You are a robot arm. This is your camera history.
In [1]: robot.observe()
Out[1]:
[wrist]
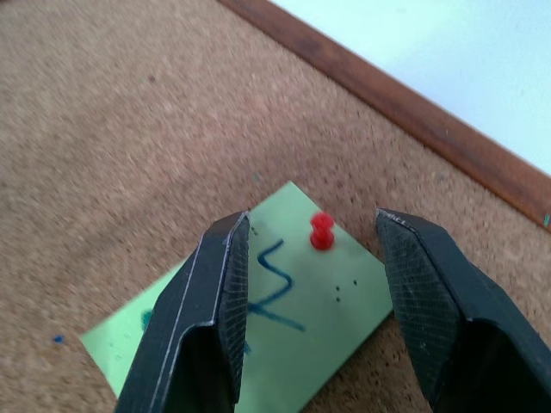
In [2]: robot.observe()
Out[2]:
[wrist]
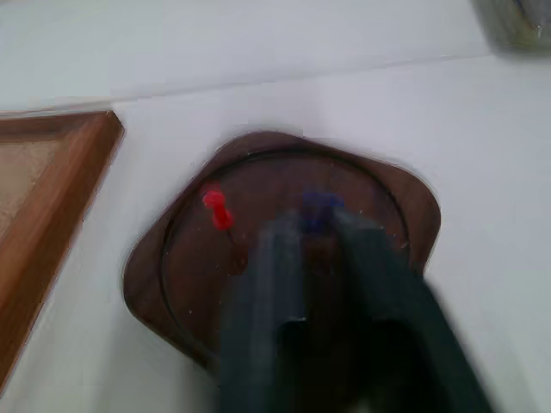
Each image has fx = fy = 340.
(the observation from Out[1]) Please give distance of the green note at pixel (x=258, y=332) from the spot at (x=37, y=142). Roughly 4.4 in.
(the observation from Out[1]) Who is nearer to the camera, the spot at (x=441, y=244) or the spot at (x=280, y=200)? The closer one is the spot at (x=441, y=244).
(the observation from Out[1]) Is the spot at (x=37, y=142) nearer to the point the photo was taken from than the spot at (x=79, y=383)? no
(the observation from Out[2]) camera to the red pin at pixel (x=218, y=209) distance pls About 4.1 in.
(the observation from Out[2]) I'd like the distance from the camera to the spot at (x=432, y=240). Close to 4.3 in.
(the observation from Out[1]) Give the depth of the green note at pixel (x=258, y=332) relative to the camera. It's roughly 3.6 in from the lens.
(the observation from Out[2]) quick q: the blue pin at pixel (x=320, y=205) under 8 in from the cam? yes
